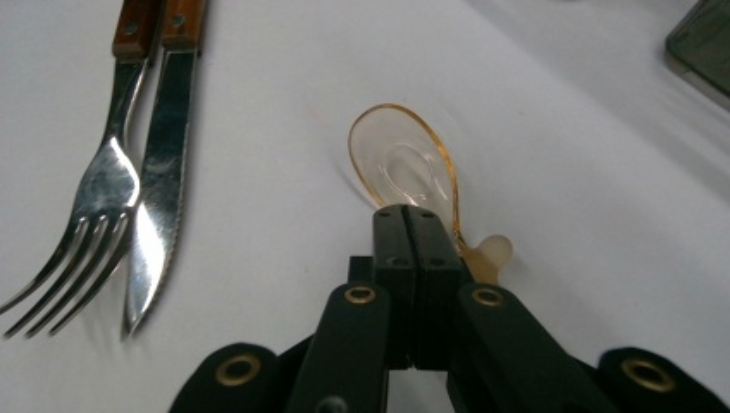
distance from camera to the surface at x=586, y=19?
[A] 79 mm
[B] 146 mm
[B] 146 mm
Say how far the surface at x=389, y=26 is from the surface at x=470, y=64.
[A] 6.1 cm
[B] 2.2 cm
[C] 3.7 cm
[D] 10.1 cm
[C] 3.7 cm
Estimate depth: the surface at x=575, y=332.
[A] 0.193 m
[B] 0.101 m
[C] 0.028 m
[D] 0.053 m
[B] 0.101 m
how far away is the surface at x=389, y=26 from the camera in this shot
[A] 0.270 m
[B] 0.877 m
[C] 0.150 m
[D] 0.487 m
[C] 0.150 m
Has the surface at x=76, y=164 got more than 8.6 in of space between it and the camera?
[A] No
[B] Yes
[A] No
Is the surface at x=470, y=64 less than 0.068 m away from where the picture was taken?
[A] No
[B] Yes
[A] No
